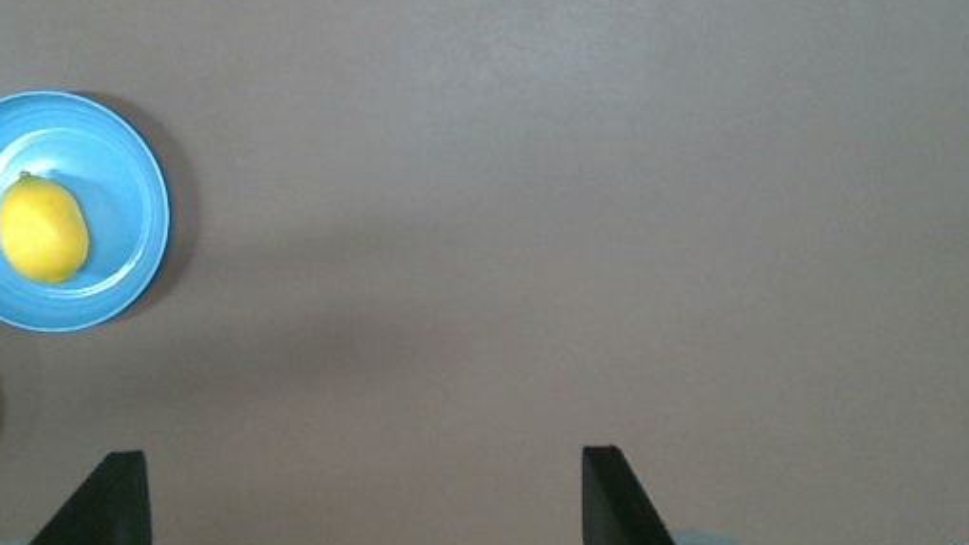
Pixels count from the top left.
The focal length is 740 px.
When it comes to actual width, the wider of the blue plate at (61, 138) and the lemon is the blue plate.
To sit at the horizontal centre of the frame, the blue plate at (61, 138) should move right.
Considering only the image's vertical axis, the way the blue plate at (61, 138) lies from the lemon is up.
